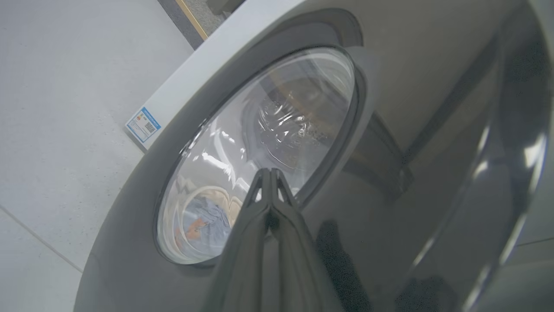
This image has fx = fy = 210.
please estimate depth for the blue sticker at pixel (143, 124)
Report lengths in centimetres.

Approximately 58.2 cm

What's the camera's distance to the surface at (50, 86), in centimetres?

Approximately 52.5 cm

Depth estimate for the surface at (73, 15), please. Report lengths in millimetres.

Approximately 639 mm

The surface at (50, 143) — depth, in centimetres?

Approximately 48.6 cm

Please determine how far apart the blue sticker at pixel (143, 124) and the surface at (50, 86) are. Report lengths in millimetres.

Approximately 249 mm

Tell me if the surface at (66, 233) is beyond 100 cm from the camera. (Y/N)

N

